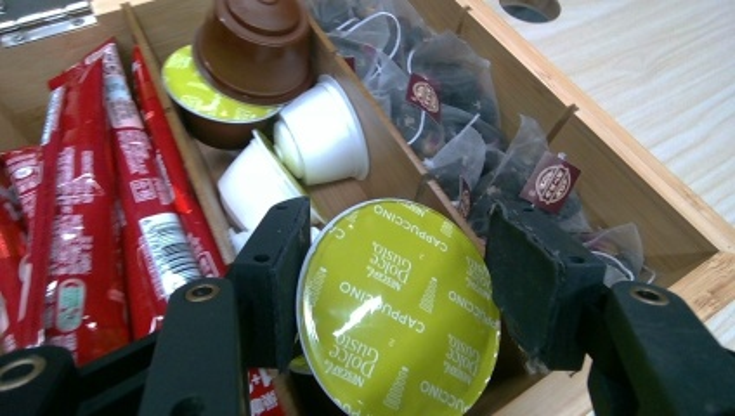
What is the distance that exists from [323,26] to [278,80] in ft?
0.16

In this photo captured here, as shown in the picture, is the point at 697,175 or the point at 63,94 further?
the point at 697,175

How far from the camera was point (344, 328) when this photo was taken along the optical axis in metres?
0.07

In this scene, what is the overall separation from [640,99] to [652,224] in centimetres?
16.7

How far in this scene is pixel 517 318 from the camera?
81 mm

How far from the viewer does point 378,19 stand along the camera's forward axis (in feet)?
0.60

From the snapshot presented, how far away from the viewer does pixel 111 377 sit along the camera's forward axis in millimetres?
61

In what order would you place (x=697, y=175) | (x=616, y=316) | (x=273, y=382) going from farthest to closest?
(x=697, y=175) > (x=273, y=382) > (x=616, y=316)

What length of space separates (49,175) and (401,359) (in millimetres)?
121

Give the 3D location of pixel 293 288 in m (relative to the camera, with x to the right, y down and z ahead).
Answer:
(-0.016, 0.017, 0.080)

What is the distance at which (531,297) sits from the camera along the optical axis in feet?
0.25

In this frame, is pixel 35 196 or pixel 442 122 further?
pixel 442 122

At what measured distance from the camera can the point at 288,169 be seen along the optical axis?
0.17 metres

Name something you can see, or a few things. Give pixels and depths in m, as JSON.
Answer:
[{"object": "brown capsule", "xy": [257, 47], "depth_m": 0.146}, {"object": "box wall", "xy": [642, 186], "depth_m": 0.134}]

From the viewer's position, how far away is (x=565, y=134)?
15.3cm

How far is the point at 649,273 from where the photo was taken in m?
0.14

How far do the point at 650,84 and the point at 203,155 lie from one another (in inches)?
11.80

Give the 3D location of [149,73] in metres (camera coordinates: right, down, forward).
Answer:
(-0.088, -0.054, 0.151)
